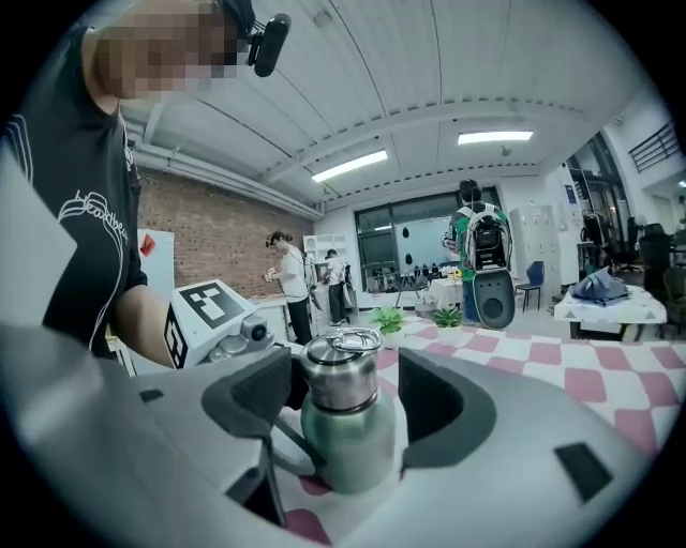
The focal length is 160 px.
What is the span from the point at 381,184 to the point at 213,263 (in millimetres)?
3540

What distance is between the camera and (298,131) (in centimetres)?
167.7

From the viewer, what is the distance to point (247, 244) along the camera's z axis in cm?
243.9

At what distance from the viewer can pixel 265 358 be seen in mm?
73

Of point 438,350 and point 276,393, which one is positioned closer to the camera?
point 276,393

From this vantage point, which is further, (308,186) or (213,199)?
(308,186)

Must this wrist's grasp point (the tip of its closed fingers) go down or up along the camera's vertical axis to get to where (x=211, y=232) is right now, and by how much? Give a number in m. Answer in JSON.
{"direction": "up", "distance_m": 0.597}

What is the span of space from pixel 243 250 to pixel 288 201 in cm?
127.8

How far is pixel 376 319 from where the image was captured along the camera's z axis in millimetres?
355

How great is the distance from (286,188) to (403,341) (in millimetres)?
3579

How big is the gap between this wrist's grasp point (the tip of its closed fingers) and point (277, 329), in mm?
1638

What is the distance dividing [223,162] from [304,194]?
1839mm

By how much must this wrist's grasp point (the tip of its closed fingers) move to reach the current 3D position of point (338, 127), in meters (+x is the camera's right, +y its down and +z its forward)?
(-0.047, -1.932, 1.599)

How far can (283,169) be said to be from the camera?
222.6cm

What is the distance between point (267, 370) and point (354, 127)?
253.9 centimetres

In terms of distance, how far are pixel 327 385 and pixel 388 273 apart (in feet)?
12.539

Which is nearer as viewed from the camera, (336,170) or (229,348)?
(229,348)

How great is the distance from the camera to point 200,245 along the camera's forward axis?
175.1cm

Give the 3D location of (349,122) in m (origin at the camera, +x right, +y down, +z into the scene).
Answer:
(0.097, -1.892, 1.622)

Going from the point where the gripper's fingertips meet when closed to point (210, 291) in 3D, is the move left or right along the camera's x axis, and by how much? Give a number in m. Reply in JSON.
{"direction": "left", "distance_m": 0.131}

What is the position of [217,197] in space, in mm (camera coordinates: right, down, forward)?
(-1887, -1112, 1951)

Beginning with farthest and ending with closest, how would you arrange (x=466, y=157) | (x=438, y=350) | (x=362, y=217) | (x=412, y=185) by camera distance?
(x=362, y=217)
(x=412, y=185)
(x=466, y=157)
(x=438, y=350)

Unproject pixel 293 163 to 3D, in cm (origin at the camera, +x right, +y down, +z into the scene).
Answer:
(-74.8, -164.7, 214.0)

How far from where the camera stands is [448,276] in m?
1.774

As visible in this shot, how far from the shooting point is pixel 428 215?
3.363 metres

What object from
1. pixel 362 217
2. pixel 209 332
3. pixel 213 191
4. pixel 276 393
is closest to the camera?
pixel 276 393

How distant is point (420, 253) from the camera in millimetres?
3485
